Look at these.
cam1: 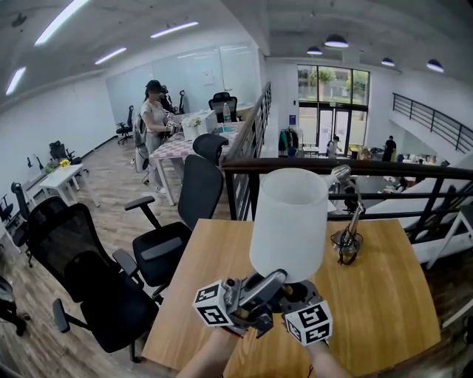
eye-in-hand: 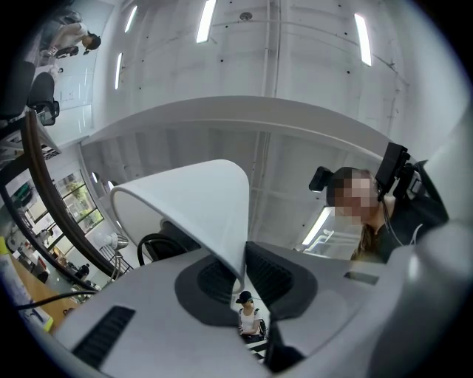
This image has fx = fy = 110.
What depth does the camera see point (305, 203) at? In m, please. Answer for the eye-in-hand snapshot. 2.4 metres
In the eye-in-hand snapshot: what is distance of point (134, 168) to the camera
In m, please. 3.4 metres
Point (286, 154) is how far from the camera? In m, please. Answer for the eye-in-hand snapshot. 2.1 metres
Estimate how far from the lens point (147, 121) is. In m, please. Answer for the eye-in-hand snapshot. 1.1 metres
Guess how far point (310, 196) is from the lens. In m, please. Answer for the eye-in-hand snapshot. 2.3 metres
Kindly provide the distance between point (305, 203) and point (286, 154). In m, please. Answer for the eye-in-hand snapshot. 1.2 metres
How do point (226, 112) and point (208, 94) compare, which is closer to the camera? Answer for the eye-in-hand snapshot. Point (226, 112)
